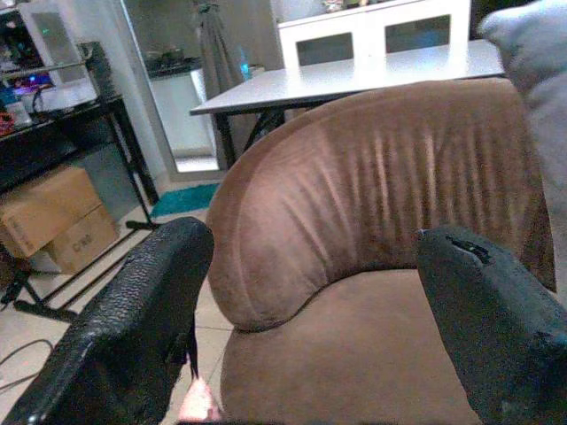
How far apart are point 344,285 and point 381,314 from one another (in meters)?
0.130

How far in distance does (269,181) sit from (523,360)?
65.5 cm

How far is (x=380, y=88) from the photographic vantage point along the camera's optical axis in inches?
32.28

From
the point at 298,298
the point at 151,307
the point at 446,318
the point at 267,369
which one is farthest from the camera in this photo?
the point at 298,298

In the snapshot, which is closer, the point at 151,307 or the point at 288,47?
the point at 151,307

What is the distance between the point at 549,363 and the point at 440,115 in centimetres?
75.6

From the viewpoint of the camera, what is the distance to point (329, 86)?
1004 mm

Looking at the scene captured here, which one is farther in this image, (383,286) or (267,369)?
(383,286)

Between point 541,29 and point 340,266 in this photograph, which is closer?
point 541,29

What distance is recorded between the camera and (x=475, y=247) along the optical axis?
7.9cm

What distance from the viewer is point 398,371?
1.803ft

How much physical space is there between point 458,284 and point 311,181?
2.186 ft

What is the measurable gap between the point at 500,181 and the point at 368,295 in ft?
1.097

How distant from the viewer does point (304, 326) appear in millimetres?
694

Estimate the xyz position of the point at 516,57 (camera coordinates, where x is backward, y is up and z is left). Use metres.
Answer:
(-0.302, 0.130, -0.194)

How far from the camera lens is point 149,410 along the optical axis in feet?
0.224

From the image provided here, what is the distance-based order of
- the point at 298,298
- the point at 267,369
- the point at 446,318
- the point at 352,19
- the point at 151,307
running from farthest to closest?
the point at 352,19, the point at 298,298, the point at 267,369, the point at 446,318, the point at 151,307

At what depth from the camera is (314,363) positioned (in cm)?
59.8

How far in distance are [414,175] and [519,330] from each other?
71.9cm

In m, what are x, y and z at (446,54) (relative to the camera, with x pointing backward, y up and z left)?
(-1.117, 0.492, -0.501)

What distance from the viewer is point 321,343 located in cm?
63.7

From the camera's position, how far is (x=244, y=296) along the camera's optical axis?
659 millimetres

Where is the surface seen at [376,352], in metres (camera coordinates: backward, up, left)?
(-0.591, -0.229, -0.148)
